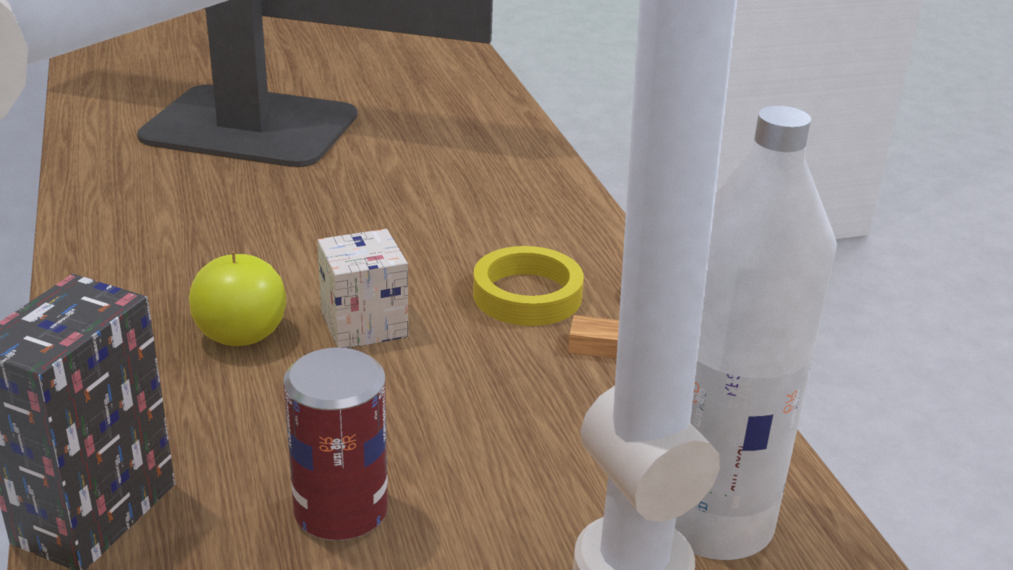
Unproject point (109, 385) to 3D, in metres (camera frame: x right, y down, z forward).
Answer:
(-0.254, 0.065, 0.743)

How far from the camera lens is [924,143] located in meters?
3.276

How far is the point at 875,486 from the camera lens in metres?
2.031

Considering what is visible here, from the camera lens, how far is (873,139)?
2.652 metres

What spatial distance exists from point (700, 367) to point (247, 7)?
2.461ft

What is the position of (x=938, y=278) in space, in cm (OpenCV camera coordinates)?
(98.5, -1.6, 264.6)

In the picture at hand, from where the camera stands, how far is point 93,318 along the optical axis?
731 millimetres

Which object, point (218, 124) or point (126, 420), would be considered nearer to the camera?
point (126, 420)

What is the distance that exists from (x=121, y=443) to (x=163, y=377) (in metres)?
0.185

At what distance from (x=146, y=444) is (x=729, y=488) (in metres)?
0.396

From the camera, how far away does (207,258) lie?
1.113m

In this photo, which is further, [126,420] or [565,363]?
[565,363]

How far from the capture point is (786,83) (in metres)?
2.502

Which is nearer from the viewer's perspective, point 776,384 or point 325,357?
point 776,384

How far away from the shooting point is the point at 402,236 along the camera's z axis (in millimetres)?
1163

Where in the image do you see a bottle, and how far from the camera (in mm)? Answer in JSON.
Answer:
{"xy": [757, 334], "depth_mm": 701}

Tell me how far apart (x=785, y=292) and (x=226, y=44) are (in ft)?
2.667

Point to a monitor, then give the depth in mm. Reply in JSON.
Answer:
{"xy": [286, 116], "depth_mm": 1377}

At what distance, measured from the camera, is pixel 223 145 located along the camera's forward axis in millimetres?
1302
